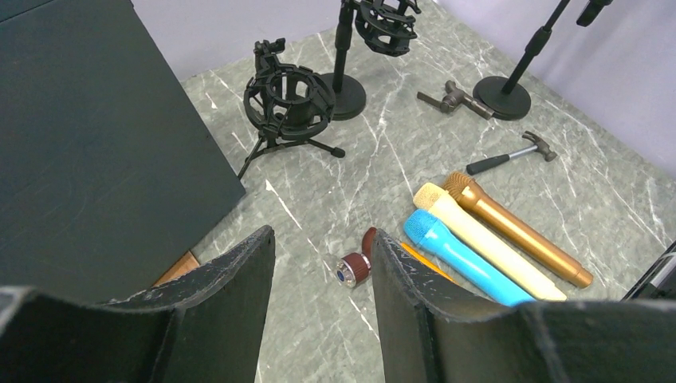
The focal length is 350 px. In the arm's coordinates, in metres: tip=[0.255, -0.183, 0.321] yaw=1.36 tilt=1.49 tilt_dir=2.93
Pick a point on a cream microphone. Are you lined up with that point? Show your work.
Cream microphone: at (433, 199)
Where the gripper would land if lowered straight down: (307, 356)
Offset right in the picture ~ 0.162 m
Offset up in the picture ~ 0.196 m
Picture right, in the arm's axes = (cos(yaw), sin(yaw)) = (cos(1.36), sin(1.36)) = (0.209, 0.978)
Picture up, in the arm's axes = (-sin(yaw), cos(yaw)) = (-0.978, 0.209)
Move = offset right * picture right + offset up * picture up = 0.162 * (0.209, 0.978) + 0.196 * (-0.978, 0.209) = (-0.158, 0.199) m
Goal = tip + move = (0.255, -0.183) + (-0.158, 0.199) = (0.097, 0.016) m
Distance to move = sqrt((-0.158)**2 + 0.199**2) = 0.254 m
Lined up (within 0.02 m)? 0.254 >= 0.02, so no
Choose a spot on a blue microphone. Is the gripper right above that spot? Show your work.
Blue microphone: at (430, 235)
Where the gripper would land if lowered straight down: (307, 356)
Offset right in the picture ~ 0.152 m
Offset up in the picture ~ 0.143 m
Picture right, in the arm's axes = (cos(yaw), sin(yaw)) = (cos(1.36), sin(1.36)) = (0.209, 0.978)
Picture up, in the arm's axes = (-sin(yaw), cos(yaw)) = (-0.978, 0.209)
Move = offset right * picture right + offset up * picture up = 0.152 * (0.209, 0.978) + 0.143 * (-0.978, 0.209) = (-0.108, 0.179) m
Goal = tip + move = (0.255, -0.183) + (-0.108, 0.179) = (0.147, -0.004) m
Distance to move = sqrt((-0.108)**2 + 0.179**2) = 0.209 m
Lined up (within 0.02 m)? 0.209 >= 0.02, so no
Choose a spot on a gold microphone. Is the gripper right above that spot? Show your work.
Gold microphone: at (461, 185)
Where the gripper would land if lowered straight down: (307, 356)
Offset right in the picture ~ 0.206 m
Offset up in the picture ~ 0.223 m
Picture right, in the arm's axes = (cos(yaw), sin(yaw)) = (cos(1.36), sin(1.36)) = (0.209, 0.978)
Picture up, in the arm's axes = (-sin(yaw), cos(yaw)) = (-0.978, 0.209)
Move = offset right * picture right + offset up * picture up = 0.206 * (0.209, 0.978) + 0.223 * (-0.978, 0.209) = (-0.175, 0.248) m
Goal = tip + move = (0.255, -0.183) + (-0.175, 0.248) = (0.080, 0.065) m
Distance to move = sqrt((-0.175)**2 + 0.248**2) = 0.304 m
Lined up (within 0.02 m)? 0.304 >= 0.02, so no
